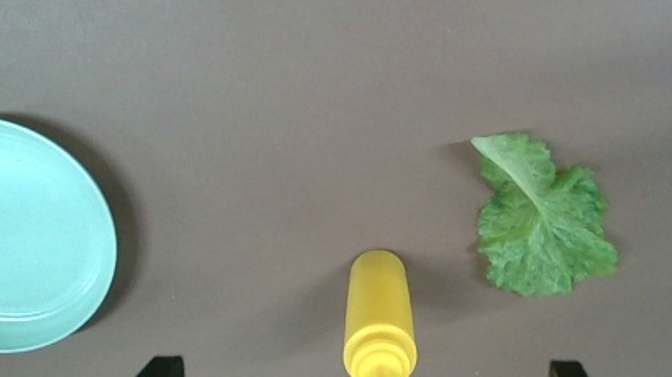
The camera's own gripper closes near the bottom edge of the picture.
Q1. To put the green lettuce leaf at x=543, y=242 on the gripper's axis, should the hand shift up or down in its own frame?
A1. down

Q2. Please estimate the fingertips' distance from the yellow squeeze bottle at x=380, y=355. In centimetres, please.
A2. 23.4

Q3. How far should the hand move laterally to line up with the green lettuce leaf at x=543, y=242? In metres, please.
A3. 0.123 right

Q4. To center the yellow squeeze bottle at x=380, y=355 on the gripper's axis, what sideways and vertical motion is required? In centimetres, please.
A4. 0.8 left, then 9.5 down

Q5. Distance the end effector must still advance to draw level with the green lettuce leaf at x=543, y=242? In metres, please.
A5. 0.350

